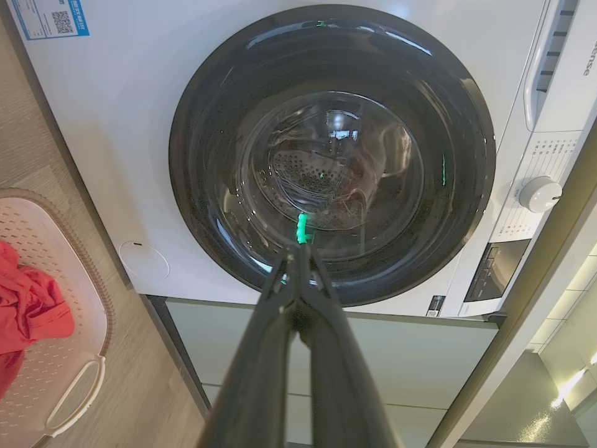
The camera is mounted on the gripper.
How far would I have to move to get from the surface at (219,110) to the surface at (110,17) in a straight line? Answer: 18.6 cm.
What is the distance between the camera and the surface at (299,70)? Answer: 38.7 cm.
distance the surface at (232,22) and the surface at (64,345) Answer: 52.4 cm.
Can you tell how far the surface at (64,345) is from the camera? Answer: 46.5 cm.
I want to know how far the surface at (518,377) is from the camera. Answer: 126.0 cm.
Camera-to-surface at (84,141) range? Answer: 51.4 cm.
